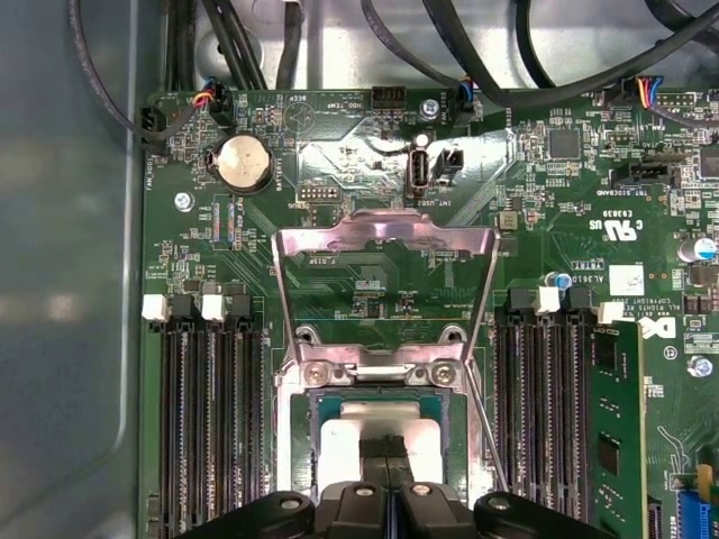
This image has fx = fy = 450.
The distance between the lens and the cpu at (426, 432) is 0.16 m.
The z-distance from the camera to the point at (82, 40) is 0.13 m.
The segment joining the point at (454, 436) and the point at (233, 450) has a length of 0.08 m.
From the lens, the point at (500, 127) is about 0.17 m away.
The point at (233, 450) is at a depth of 0.16 m.
